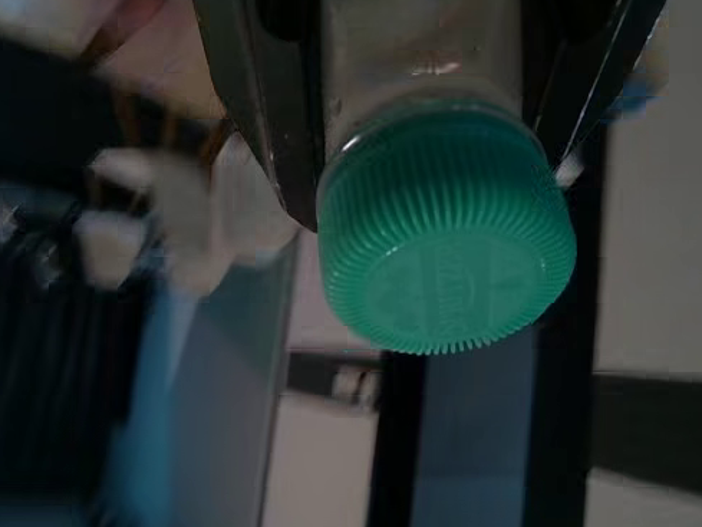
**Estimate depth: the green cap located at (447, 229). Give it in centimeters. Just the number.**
6.2

